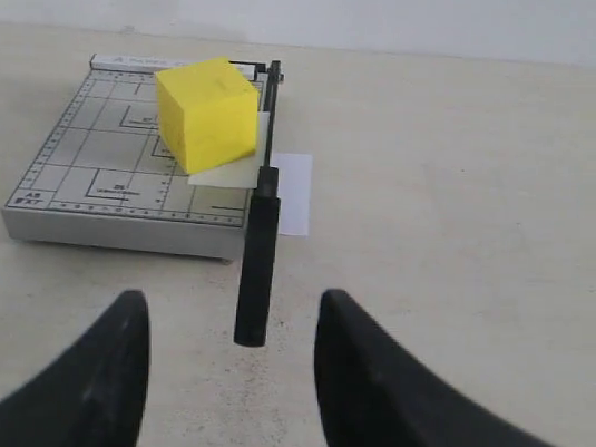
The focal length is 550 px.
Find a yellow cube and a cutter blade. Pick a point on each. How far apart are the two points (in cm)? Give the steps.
Yellow cube: at (207, 112), depth ~ 39.6 cm
Cutter blade: at (259, 255), depth ~ 32.5 cm
Gap across the image ~ 10.0 cm
Depth gap = 39.6 - 32.5 = 7.1 cm
Straight-line distance = sqrt(gap across the image**2 + depth gap**2) = sqrt(10.0**2 + 7.1**2) = 12.3 cm
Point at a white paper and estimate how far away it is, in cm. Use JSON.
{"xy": [295, 195], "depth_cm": 46.6}
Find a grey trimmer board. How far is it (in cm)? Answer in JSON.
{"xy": [107, 166], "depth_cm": 43.2}
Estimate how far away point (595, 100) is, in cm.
59.1
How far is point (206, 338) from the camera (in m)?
0.36
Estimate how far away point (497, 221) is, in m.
0.45
